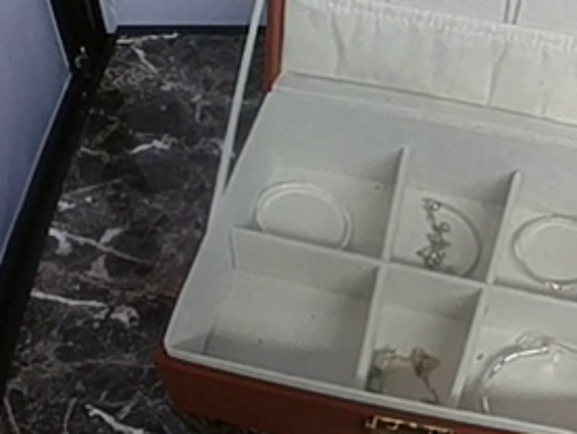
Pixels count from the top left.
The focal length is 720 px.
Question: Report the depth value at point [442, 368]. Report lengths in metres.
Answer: Around 0.350 metres.

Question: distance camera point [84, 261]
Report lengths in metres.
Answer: Close to 0.408 metres.

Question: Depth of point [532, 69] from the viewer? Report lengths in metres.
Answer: Approximately 0.366 metres.

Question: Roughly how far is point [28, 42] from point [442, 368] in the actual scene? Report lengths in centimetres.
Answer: Estimated: 36.2 centimetres.

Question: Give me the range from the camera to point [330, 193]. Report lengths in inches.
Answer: 16.6 inches, roughly.

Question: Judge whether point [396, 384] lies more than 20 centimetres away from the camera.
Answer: Yes

